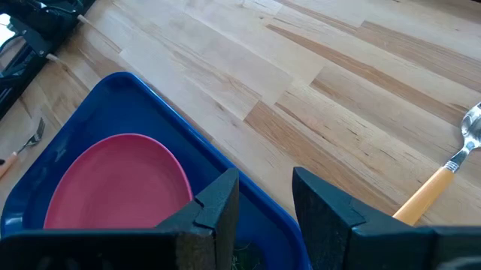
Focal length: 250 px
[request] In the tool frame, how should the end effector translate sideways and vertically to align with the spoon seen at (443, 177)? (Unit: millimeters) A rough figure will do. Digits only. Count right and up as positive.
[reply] 192, -72
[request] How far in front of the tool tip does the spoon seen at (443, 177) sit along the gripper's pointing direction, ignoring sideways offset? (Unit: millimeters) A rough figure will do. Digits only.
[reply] 121
